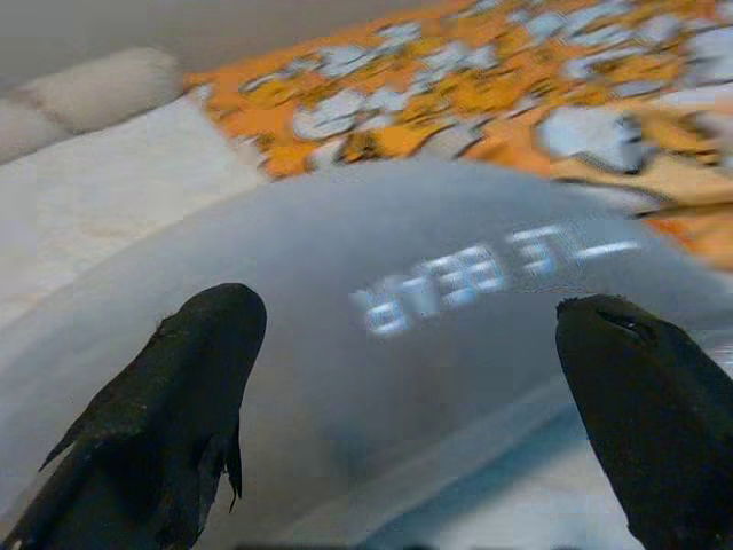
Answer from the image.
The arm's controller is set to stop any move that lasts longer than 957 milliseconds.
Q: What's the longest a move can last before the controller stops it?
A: A move can last up to 957 milliseconds before it is stopped.
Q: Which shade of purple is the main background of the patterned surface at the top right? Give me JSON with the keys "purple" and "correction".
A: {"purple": false, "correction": "The background of that patterned surface is orange, not purple."}
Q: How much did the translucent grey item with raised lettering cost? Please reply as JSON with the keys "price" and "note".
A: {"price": null, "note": "The photo can't show what it cost."}
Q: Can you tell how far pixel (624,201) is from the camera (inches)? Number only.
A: 14.5
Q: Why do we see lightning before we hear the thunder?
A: Light travels through air far faster than sound does.
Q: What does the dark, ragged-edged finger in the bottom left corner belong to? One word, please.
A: Gripper
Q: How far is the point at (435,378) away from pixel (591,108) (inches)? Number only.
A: 15.3
